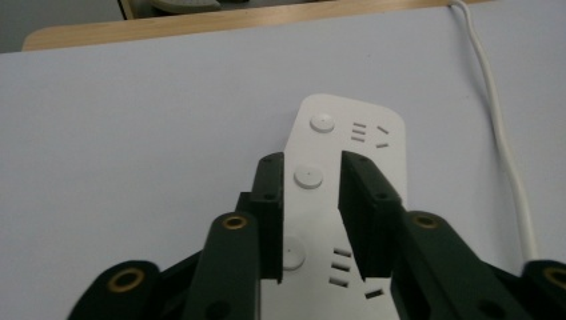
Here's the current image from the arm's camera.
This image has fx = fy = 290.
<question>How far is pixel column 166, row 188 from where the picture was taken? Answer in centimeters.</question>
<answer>Approx. 17.2 cm.</answer>
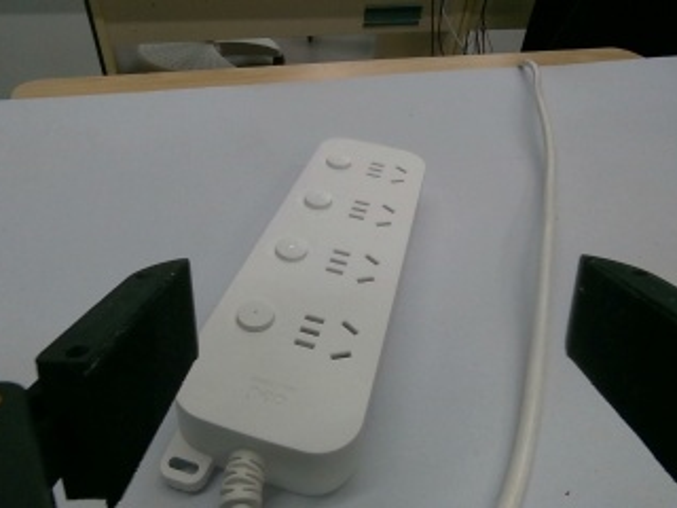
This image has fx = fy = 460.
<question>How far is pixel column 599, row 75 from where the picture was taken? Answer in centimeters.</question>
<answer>Approx. 52.0 cm.</answer>
